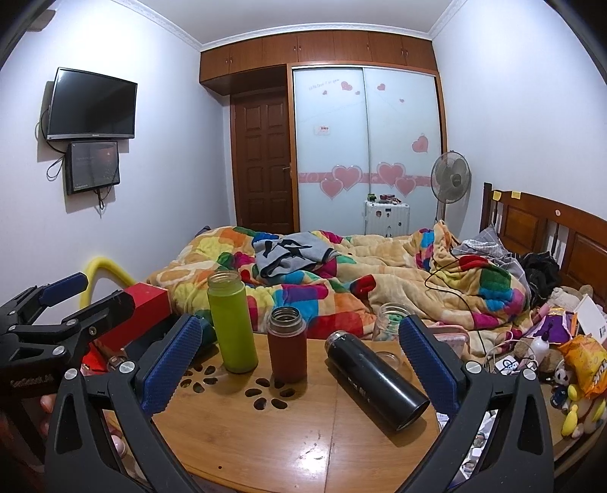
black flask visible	Yes.
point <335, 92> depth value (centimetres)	188
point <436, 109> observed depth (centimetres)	173
